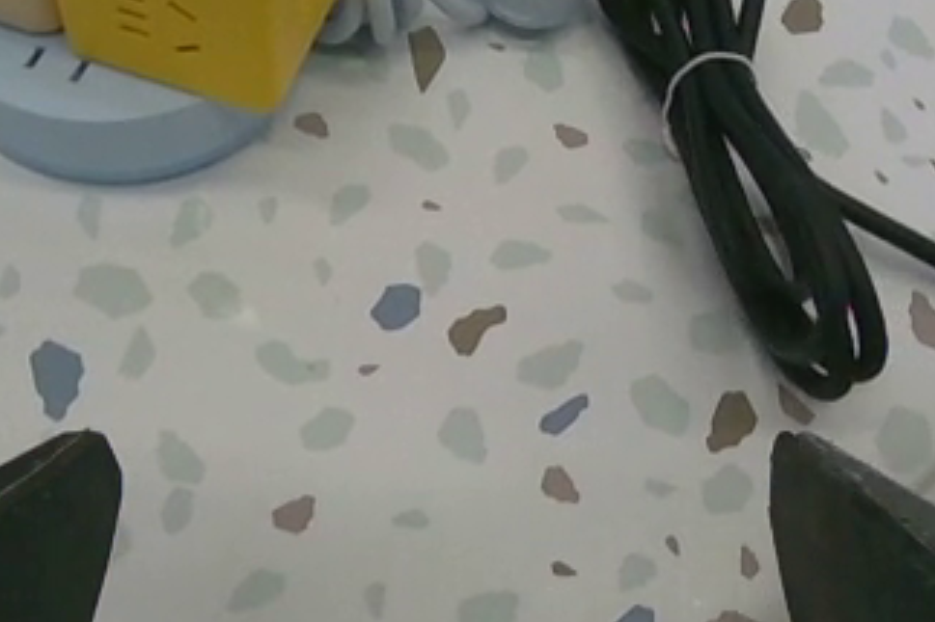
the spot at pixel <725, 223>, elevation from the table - 3cm.
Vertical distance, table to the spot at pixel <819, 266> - 4cm.
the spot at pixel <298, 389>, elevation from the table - 0cm.
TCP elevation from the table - 13cm.
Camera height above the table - 27cm.
